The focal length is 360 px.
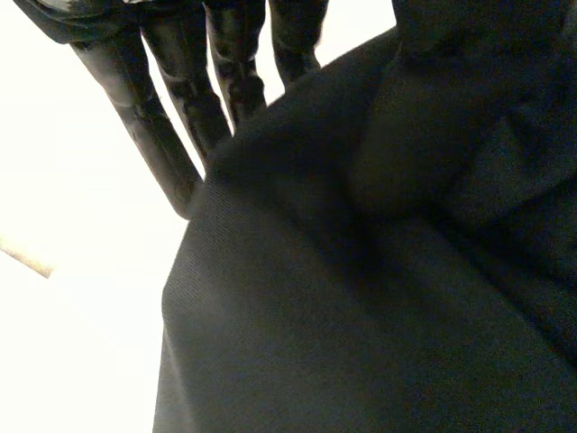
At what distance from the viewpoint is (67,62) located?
0.506 m

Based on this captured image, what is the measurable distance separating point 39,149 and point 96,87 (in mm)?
130

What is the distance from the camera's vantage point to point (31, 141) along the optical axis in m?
0.528

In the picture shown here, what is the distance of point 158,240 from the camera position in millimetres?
454

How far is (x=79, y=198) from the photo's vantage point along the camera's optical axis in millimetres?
587

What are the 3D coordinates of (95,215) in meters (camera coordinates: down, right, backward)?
(-0.008, -0.335, -0.607)

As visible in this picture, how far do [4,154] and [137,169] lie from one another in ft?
0.601

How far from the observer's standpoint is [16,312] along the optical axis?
0.499m

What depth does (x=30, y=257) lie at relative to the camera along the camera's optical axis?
59.3cm

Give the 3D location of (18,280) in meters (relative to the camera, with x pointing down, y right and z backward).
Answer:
(0.097, -0.426, -0.551)

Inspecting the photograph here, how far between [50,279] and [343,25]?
25.62 inches

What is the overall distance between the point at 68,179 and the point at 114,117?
0.127 metres

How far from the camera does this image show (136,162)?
0.598 m

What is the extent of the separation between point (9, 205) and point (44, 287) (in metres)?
0.144

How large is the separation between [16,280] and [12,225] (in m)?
0.091

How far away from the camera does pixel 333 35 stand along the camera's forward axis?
0.620m

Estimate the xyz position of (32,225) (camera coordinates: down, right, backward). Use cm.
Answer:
(1.1, -42.3, -57.6)

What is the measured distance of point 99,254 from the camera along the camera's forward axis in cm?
52.9
